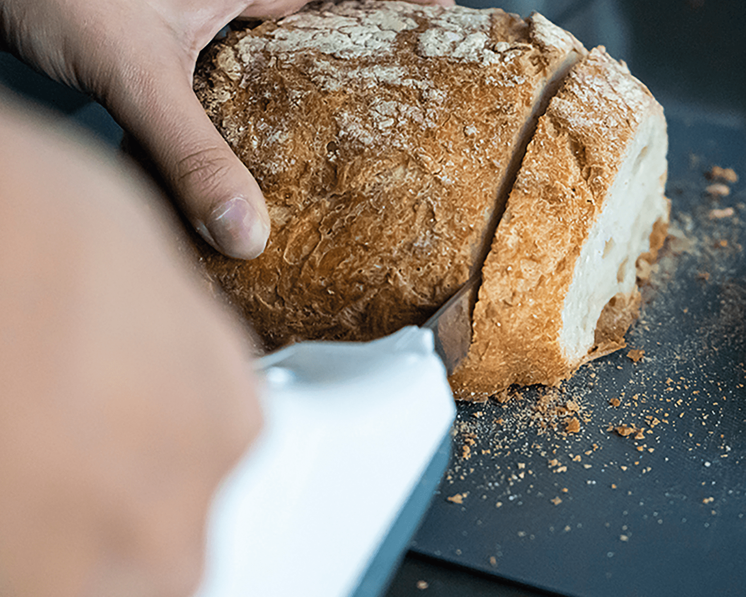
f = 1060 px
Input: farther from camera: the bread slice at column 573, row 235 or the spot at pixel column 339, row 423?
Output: bread slice at column 573, row 235
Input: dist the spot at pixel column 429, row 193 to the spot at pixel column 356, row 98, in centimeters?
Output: 4.3
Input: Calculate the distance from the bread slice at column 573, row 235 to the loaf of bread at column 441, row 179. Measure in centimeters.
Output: 4.7
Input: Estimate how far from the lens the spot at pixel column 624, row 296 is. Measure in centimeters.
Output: 40.7
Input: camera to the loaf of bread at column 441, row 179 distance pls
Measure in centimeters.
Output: 34.4
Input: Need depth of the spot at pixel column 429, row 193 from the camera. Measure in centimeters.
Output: 34.4
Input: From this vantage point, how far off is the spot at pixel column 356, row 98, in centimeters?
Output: 35.7
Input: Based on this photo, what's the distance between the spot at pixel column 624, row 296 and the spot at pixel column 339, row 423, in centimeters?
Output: 19.7
